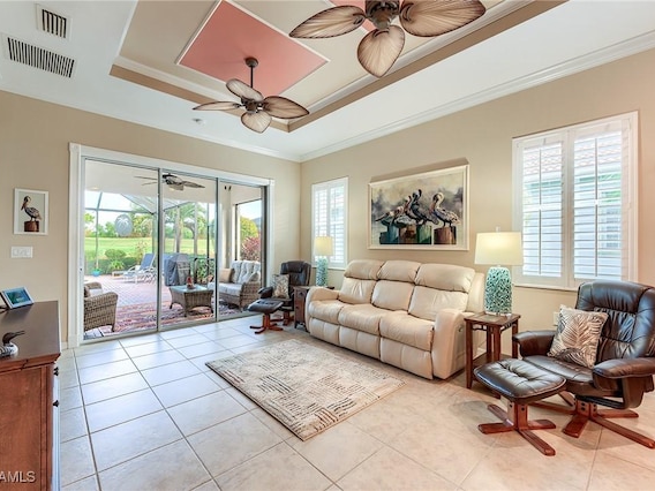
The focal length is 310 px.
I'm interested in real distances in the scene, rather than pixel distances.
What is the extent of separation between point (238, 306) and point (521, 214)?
450 centimetres

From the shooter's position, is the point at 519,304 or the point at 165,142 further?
the point at 165,142

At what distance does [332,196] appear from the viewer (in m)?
5.58

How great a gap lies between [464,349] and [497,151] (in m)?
2.21

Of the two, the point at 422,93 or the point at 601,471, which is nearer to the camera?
the point at 601,471

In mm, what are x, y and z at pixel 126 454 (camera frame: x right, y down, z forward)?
(-1256, 1305, 1936)

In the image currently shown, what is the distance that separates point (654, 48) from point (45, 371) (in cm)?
469

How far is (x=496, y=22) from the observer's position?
2583 millimetres

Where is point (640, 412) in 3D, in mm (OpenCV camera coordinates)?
(2438, 1297, 2449)

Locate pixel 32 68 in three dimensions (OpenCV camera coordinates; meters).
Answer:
(-2.92, -1.76, 3.07)

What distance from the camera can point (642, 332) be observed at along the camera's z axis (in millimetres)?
2185

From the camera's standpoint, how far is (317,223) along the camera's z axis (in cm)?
589

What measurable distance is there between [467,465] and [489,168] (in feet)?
9.72

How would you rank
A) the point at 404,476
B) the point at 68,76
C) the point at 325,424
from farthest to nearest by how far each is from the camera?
the point at 68,76 → the point at 325,424 → the point at 404,476

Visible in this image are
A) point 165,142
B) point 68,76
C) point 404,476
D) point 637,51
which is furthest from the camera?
point 165,142

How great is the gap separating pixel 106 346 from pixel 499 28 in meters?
5.37

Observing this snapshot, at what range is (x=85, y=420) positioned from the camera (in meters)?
2.30

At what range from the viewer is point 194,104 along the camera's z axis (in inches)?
154

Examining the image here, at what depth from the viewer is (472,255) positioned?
3.77m

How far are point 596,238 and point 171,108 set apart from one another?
194 inches

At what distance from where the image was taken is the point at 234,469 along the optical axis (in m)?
1.81

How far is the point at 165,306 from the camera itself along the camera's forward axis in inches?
195

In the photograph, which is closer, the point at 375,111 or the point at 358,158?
the point at 375,111
